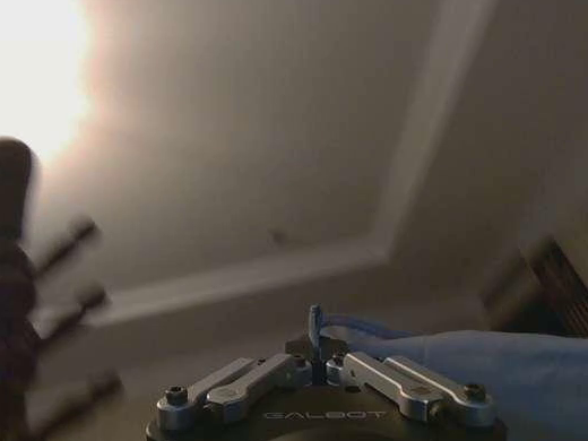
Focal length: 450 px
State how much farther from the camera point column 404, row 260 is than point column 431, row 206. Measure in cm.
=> 50 cm
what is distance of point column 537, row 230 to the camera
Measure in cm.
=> 299 cm
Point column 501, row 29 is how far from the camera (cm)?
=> 171 cm
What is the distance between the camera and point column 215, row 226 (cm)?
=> 241 cm
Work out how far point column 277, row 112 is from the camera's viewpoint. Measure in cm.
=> 189 cm
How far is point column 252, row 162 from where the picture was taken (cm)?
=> 208 cm
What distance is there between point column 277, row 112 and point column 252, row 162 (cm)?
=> 30 cm
